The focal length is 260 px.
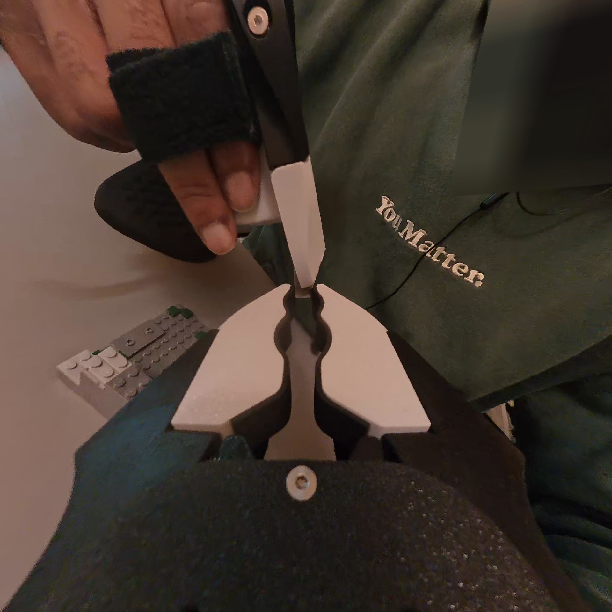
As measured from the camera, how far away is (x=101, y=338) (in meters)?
0.183

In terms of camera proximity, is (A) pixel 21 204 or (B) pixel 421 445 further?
(A) pixel 21 204

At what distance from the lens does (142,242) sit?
0.829 feet

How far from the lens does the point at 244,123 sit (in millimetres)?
83

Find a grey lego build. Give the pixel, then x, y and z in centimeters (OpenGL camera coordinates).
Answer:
(142,354), at (-12.2, -3.6, -19.2)

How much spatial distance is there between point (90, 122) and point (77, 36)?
2.3 centimetres

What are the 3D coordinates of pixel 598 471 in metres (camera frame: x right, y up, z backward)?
(0.246, -0.139, -0.216)

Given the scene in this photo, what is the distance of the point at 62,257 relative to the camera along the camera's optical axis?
202 mm

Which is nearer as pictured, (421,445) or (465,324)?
(421,445)

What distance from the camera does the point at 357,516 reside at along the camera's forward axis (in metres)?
0.045

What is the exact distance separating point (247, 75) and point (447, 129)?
201 millimetres

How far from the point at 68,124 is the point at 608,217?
0.322 metres

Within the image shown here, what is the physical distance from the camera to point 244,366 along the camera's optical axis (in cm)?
7.9

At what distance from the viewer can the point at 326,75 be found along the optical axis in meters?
0.269

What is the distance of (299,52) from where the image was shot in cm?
27.3

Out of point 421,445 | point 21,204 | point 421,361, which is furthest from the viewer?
point 21,204

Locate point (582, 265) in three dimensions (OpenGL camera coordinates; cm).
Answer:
(21.0, 3.1, -19.5)

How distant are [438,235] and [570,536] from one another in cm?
28.1
